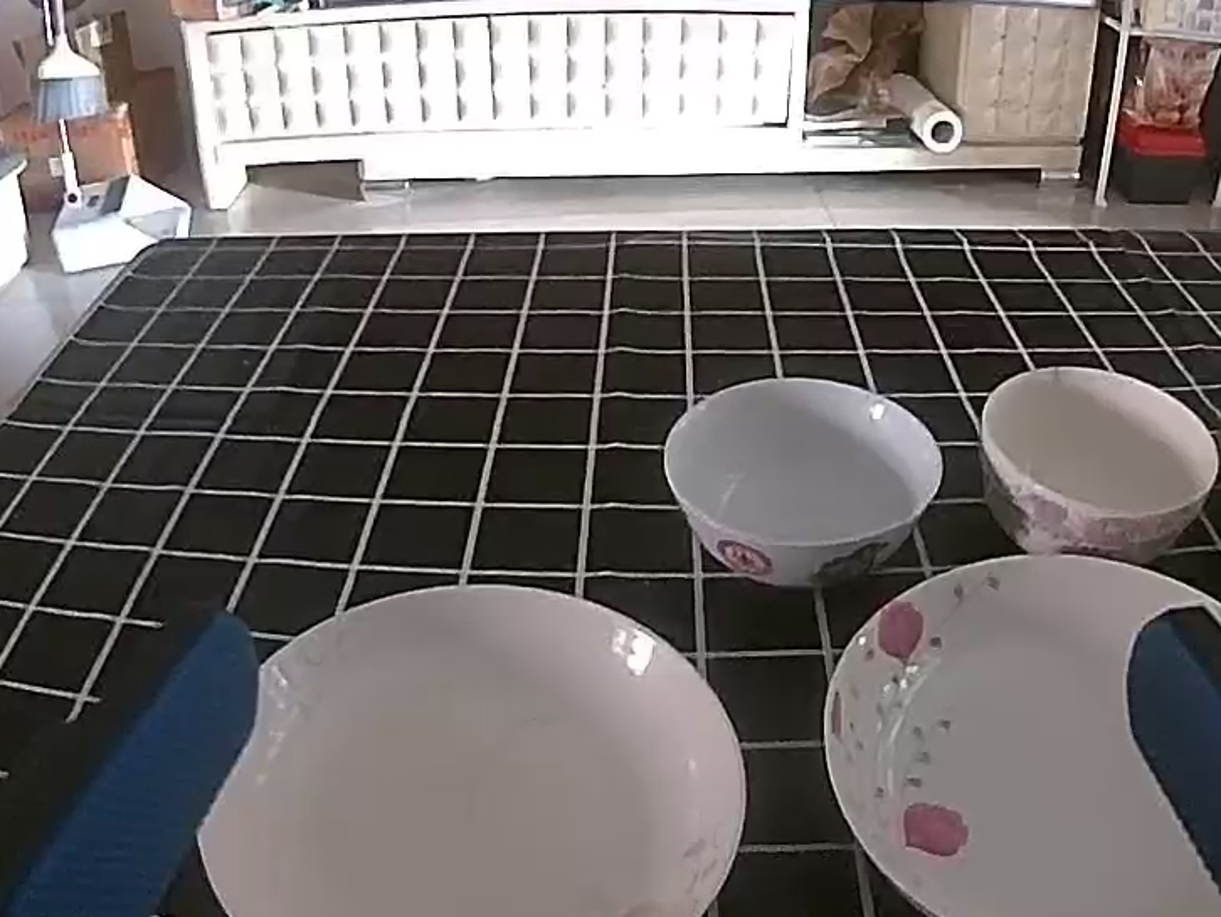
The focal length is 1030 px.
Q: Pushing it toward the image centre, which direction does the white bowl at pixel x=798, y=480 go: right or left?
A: left
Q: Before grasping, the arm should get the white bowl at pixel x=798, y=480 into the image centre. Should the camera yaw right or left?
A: right
